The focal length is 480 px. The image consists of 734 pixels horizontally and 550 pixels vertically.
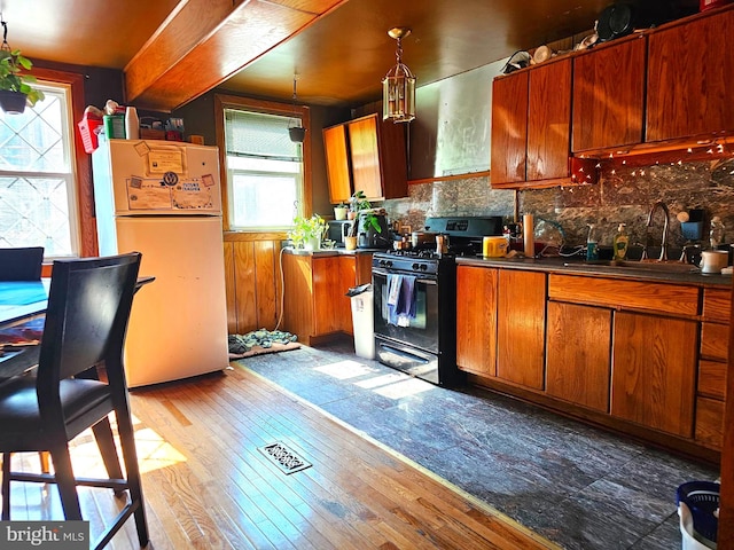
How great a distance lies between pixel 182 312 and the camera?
345cm

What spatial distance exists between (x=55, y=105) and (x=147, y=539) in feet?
11.1

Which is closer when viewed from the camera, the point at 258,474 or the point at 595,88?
the point at 258,474

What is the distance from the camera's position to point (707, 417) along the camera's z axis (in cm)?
211

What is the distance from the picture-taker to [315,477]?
2.14 m

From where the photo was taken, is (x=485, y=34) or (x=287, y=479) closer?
(x=287, y=479)

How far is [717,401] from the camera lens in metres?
2.08

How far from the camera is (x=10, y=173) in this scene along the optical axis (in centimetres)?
353

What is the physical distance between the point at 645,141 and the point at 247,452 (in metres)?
2.58

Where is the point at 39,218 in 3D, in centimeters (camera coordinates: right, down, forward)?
(-248, -43, 366)

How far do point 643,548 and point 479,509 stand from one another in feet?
1.83

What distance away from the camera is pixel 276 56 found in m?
3.50

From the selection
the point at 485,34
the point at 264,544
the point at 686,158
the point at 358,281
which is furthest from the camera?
the point at 358,281

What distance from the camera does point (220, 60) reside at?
2814 mm

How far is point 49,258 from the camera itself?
3648mm

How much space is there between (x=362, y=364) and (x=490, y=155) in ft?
6.23

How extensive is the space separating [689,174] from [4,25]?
401cm

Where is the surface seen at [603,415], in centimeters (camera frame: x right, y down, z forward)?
(127, 75, 258)

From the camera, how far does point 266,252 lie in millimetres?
4691

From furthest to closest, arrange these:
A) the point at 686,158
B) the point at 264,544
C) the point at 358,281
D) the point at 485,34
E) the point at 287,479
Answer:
the point at 358,281 > the point at 485,34 > the point at 686,158 > the point at 287,479 > the point at 264,544

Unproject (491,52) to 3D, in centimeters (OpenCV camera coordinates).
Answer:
(88, -158, 342)

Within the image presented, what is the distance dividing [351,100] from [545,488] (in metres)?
3.88
